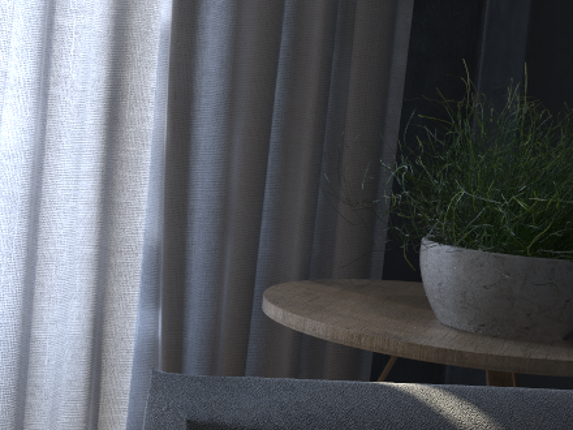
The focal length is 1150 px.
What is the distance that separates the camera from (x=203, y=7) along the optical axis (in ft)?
6.88

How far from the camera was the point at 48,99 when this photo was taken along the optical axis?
204 cm

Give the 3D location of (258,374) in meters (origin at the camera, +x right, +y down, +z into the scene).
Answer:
(-0.05, 0.31, 2.24)

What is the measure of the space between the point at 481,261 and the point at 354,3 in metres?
0.93

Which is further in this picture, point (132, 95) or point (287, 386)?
point (132, 95)

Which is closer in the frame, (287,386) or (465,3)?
(287,386)

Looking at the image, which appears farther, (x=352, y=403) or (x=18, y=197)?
(x=18, y=197)

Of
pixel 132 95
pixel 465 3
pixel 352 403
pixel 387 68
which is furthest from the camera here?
pixel 465 3

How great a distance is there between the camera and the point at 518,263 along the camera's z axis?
142cm

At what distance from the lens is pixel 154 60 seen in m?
2.08

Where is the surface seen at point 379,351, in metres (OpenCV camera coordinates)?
(0.11, 0.16, 1.38)

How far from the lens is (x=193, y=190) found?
2.13m

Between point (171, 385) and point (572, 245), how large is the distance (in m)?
0.61

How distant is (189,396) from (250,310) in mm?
1098

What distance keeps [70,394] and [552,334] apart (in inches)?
40.3

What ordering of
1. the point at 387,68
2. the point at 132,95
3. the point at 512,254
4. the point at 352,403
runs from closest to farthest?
the point at 352,403 < the point at 512,254 < the point at 132,95 < the point at 387,68

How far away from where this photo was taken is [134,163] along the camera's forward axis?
6.85 feet

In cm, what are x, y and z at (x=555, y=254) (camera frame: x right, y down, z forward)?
(34, 5, 148)

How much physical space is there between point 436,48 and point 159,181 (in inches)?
27.8

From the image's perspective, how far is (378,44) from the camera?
220cm

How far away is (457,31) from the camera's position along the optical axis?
2479 mm

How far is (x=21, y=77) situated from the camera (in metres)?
2.06

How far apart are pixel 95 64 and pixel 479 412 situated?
1.20 metres
